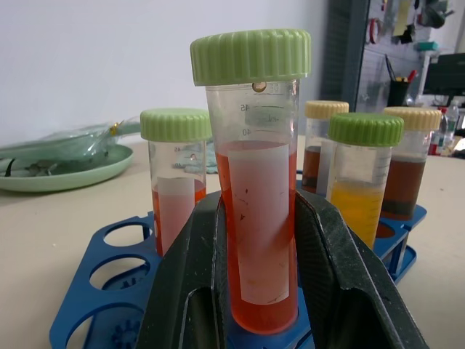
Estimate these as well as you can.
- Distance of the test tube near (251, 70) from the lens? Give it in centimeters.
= 7.1
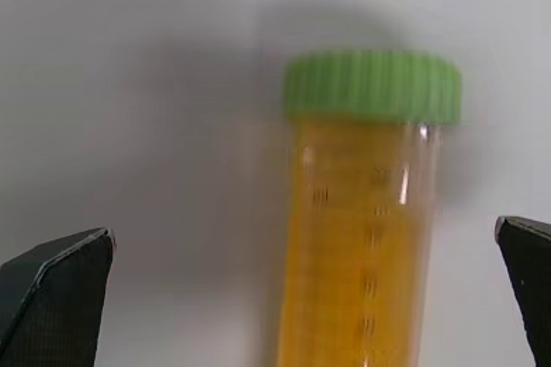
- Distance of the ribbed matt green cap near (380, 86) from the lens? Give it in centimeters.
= 10.6
